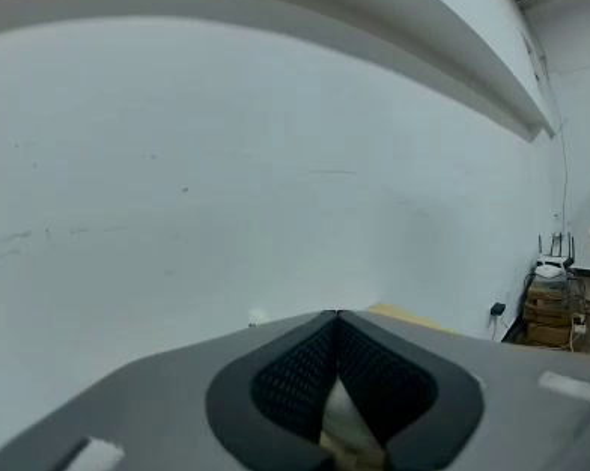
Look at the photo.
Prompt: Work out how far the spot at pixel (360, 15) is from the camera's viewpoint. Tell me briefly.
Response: Looks like 16.1 inches.

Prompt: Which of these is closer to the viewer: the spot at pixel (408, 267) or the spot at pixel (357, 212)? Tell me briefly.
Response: That's the spot at pixel (357, 212).

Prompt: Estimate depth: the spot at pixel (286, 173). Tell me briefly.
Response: That's 15.5 inches.

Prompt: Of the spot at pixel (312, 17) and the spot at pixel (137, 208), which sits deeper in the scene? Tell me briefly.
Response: Looks like the spot at pixel (312, 17).

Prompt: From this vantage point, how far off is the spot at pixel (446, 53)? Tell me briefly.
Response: Its depth is about 20.2 inches.

